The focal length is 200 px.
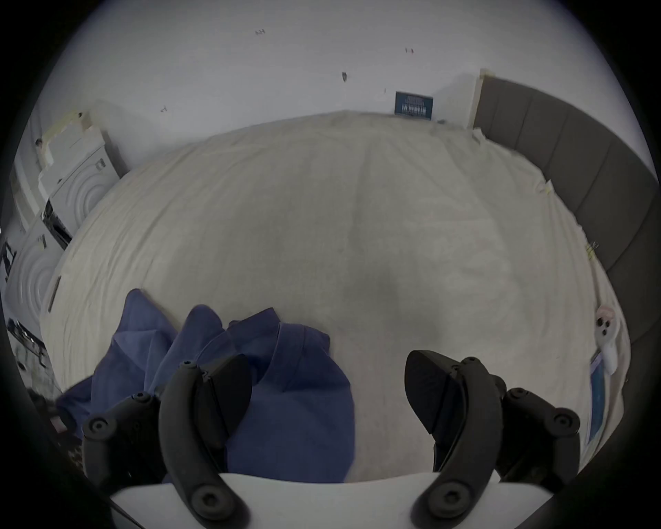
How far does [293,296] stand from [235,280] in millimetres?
71

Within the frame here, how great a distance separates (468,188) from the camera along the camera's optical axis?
260 millimetres

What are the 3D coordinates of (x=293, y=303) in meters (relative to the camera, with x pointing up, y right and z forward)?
(-0.036, -0.035, 0.178)

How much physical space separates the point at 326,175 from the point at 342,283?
0.662 feet

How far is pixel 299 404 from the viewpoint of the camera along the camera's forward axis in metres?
0.12

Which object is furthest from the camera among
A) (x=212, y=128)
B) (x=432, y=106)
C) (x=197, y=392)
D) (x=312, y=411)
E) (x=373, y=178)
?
(x=212, y=128)

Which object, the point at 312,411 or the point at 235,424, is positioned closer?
the point at 235,424

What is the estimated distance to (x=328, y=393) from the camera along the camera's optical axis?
0.418ft

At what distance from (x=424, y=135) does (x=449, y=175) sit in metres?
0.24

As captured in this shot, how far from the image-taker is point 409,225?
0.22 m

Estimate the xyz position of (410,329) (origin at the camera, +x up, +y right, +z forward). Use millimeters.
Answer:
(-56, 69, 155)

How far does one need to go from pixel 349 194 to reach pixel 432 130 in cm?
49.5

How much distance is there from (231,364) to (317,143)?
0.46 m

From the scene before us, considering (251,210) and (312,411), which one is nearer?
(312,411)

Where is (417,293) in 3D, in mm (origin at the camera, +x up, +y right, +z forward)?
(-27, 82, 173)

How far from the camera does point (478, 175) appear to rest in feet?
0.94

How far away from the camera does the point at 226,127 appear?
0.73m

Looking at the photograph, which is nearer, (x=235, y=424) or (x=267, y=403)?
(x=235, y=424)

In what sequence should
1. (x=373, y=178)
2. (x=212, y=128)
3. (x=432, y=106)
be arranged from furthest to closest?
1. (x=212, y=128)
2. (x=432, y=106)
3. (x=373, y=178)

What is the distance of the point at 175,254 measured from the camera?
0.23 meters

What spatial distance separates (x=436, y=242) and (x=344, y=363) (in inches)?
6.44

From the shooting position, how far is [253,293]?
0.19 metres

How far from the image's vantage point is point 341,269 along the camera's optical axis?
195 millimetres
